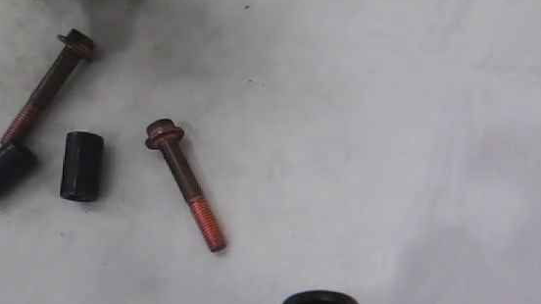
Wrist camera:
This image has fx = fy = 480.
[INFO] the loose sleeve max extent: 3.6 cm.
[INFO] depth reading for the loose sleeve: 24.4 cm.
